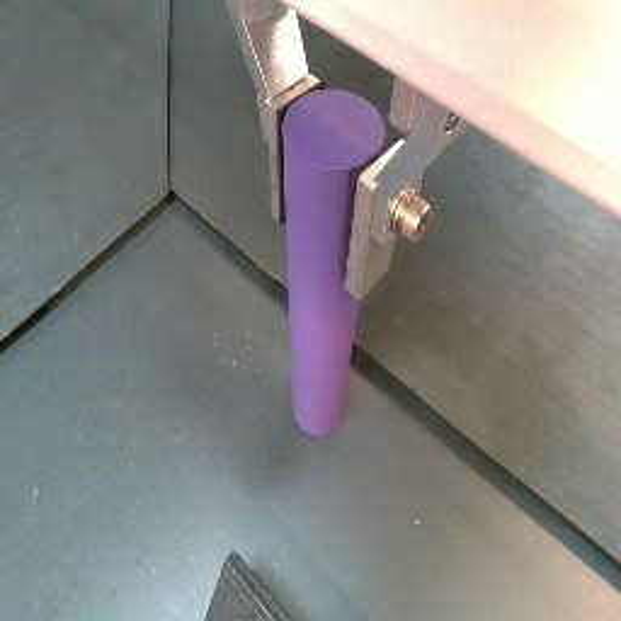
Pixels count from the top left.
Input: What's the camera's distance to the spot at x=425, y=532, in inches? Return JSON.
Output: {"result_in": 8.1}
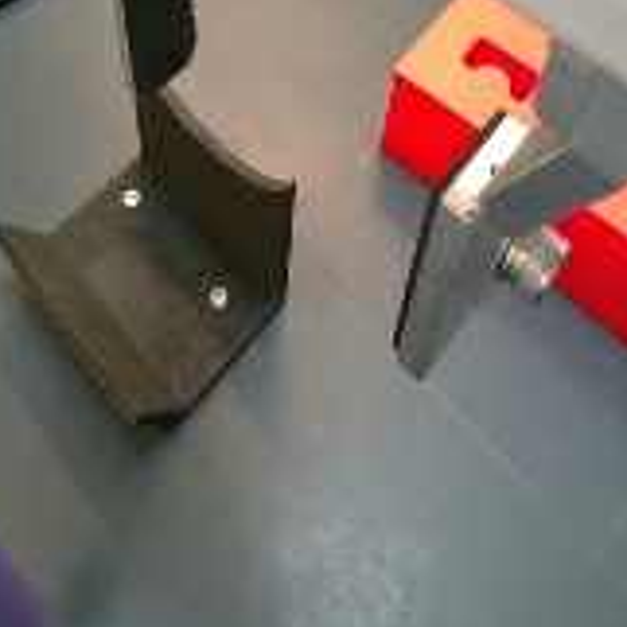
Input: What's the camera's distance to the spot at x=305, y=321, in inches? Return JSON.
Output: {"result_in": 13.5}
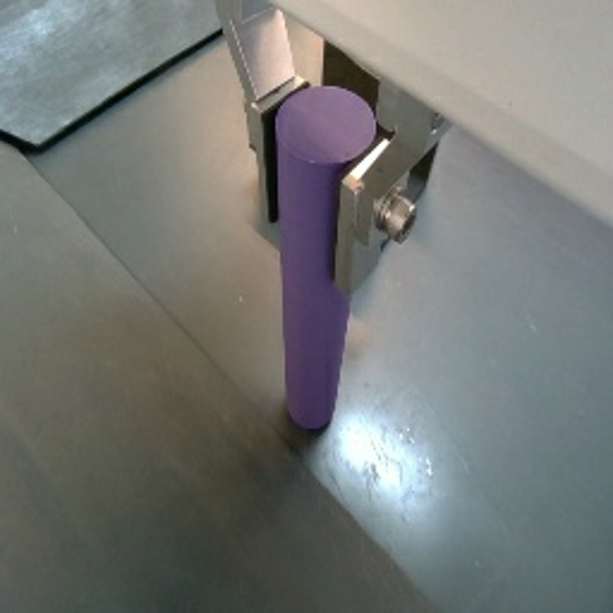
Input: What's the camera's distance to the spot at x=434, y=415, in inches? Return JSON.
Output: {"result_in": 9.7}
